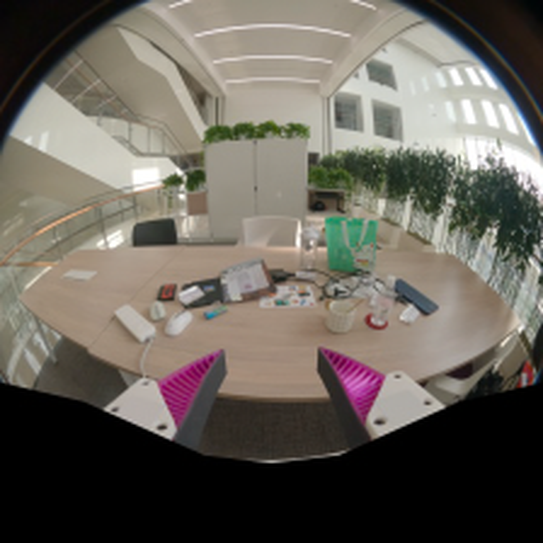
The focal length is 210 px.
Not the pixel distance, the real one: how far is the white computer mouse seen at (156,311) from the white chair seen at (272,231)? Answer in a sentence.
That's roughly 0.934 m.

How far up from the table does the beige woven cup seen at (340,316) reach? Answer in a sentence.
It stands 0.076 m high.

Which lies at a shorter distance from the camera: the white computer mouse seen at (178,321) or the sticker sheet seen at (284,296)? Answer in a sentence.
The white computer mouse is closer.

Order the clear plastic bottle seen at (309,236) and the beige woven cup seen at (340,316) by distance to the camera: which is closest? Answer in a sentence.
The beige woven cup sits closer.

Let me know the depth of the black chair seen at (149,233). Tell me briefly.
About 1.595 m.

